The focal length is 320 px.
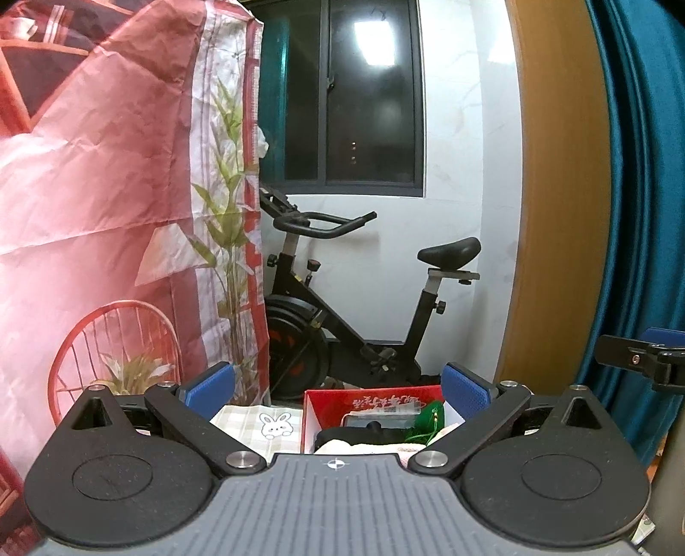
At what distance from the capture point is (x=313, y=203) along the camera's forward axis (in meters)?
1.495

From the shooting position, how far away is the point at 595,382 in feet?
2.533

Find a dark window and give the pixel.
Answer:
(343, 94)

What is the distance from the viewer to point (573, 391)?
0.256 ft

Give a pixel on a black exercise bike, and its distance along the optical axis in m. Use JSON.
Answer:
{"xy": [330, 314], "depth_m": 1.308}

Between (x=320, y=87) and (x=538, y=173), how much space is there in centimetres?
122.6

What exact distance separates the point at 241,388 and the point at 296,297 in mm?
444

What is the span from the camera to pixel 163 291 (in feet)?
2.216

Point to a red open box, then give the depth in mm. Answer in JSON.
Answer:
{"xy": [326, 411], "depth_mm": 609}

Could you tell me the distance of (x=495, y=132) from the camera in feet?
3.436

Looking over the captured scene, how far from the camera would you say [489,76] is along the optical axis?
99.0cm

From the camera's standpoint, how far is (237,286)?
1028 mm

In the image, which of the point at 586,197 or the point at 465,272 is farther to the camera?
the point at 465,272

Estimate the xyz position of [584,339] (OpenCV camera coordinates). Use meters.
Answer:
(0.785, 0.155, 0.786)

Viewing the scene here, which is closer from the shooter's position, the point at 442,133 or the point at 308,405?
the point at 308,405

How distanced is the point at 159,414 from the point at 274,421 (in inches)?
26.49

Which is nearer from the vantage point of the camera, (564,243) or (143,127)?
(143,127)

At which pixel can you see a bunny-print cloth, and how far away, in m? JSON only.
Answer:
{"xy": [266, 424], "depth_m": 0.672}

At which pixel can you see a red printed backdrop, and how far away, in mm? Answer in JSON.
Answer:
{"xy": [107, 193], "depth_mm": 473}

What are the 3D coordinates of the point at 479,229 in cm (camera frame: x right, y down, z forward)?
(65.5, -28.2, 135.8)

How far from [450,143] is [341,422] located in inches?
49.50

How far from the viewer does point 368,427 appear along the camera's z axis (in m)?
0.563

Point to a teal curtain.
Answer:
(642, 193)
